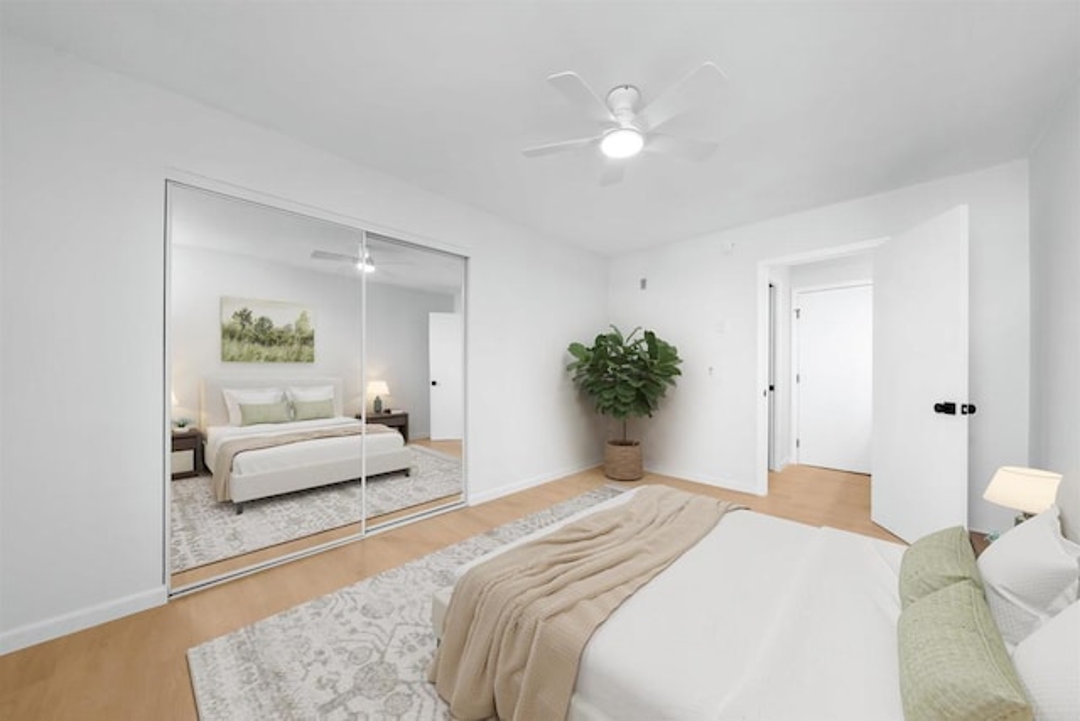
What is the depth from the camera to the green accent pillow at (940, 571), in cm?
130.2
